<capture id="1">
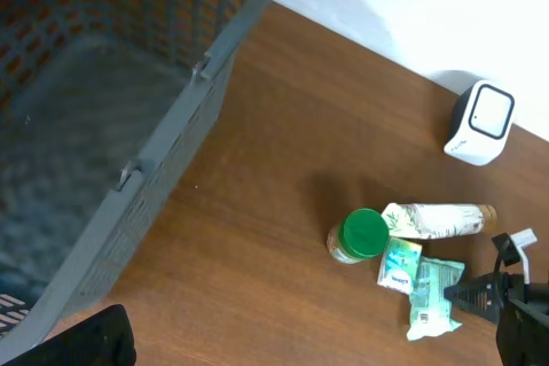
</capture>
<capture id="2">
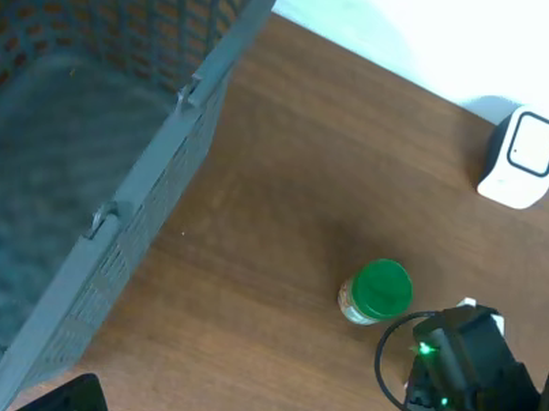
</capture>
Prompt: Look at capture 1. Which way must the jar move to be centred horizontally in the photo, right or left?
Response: left

